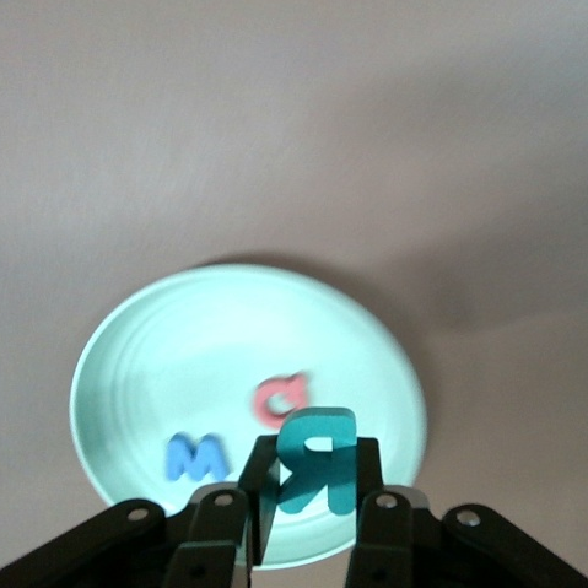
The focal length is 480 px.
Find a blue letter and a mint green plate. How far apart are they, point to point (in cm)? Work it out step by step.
Blue letter: at (316, 470), depth ~ 14.5 cm
Mint green plate: at (177, 361), depth ~ 27.8 cm
Gap in the image plane ~ 9.1 cm
Depth gap = 27.8 - 14.5 = 13.3 cm
Straight-line distance = sqrt(gap in the image plane**2 + depth gap**2) = sqrt(9.1**2 + 13.3**2) = 16.1 cm
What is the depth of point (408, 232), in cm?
25.8
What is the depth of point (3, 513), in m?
0.321
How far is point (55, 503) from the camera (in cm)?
31.8
